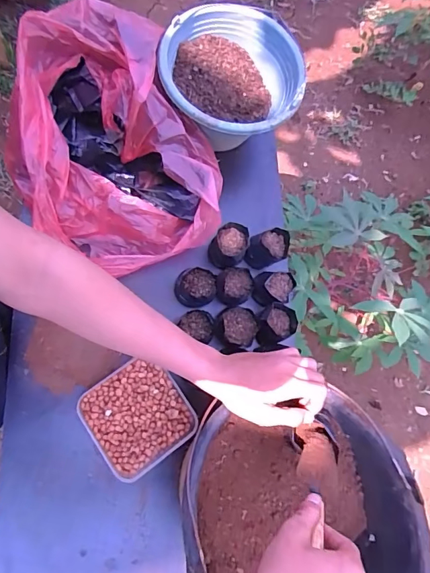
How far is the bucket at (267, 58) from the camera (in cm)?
76.6
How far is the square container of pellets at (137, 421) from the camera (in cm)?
66.1
